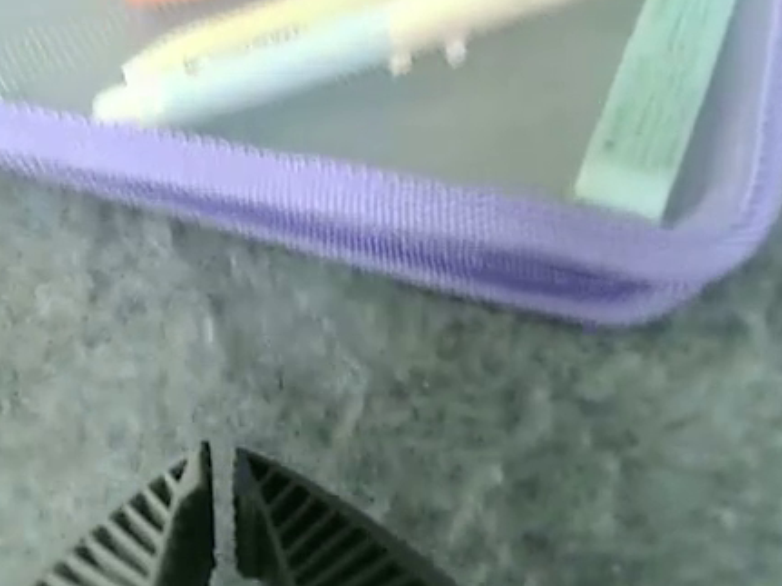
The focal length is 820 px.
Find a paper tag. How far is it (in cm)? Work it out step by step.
Position in the image: (637, 146)
Opposite edges: (622, 64), (704, 93)
Apparent size = √((704 − 622)² + (93 − 64)²) = 87 px
True size ≈ 1.6 cm
Distance = focal length × true size / apparent size = 820 × 1.6 / 87 = 15.1 cm
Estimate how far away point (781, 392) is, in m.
0.15
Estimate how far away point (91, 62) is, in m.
0.19
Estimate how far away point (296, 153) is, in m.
0.17
